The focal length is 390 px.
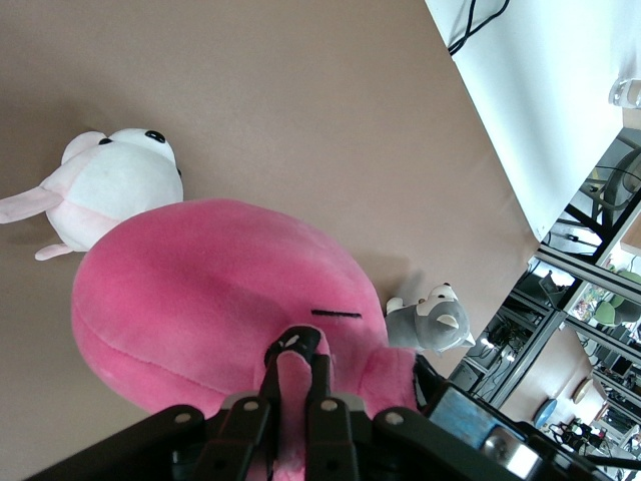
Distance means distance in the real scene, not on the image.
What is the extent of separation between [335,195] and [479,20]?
373 millimetres

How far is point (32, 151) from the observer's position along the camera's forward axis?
375 mm

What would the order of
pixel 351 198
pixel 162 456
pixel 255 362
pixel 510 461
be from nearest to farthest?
pixel 162 456
pixel 255 362
pixel 510 461
pixel 351 198

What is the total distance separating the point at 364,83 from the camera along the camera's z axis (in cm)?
55.9

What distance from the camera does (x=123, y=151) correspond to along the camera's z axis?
300 millimetres

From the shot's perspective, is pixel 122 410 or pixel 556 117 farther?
pixel 556 117

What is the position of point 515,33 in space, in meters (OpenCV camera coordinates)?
(0.345, -0.380, 0.692)

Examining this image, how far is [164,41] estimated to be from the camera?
400 millimetres

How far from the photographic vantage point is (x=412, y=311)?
2.424 ft

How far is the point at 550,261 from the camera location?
1132 mm

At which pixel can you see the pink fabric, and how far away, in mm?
(201,291), 171 mm

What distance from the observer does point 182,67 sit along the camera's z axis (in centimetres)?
41.9

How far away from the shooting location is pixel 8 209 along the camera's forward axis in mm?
289

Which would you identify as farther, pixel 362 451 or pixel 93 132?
pixel 93 132

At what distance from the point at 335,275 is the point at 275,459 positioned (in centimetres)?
9.3

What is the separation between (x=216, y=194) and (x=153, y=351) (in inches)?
14.38

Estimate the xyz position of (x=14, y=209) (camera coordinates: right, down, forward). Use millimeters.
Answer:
(-233, -26, 290)

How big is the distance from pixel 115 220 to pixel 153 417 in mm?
229
